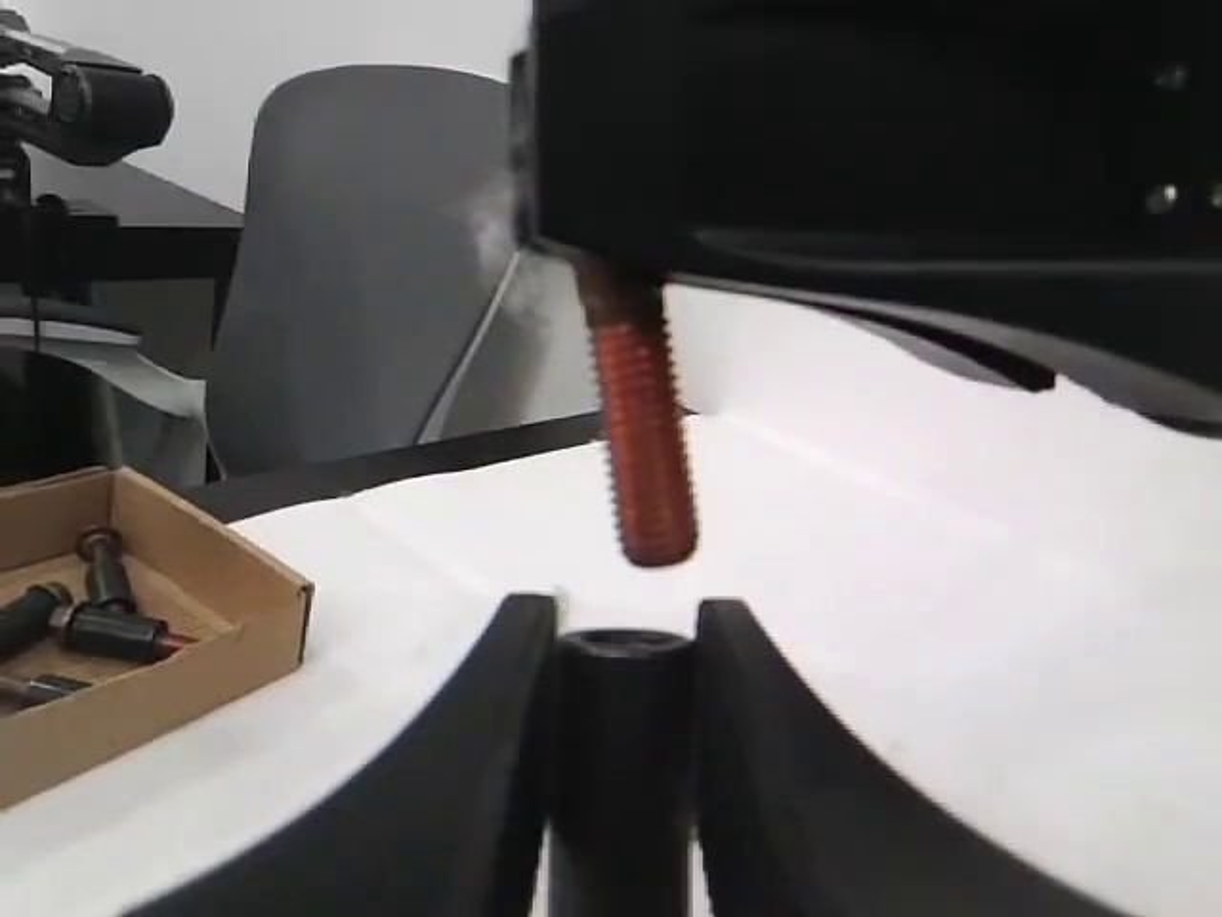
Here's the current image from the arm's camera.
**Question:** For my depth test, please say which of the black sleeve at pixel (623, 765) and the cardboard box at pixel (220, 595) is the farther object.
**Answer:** The cardboard box

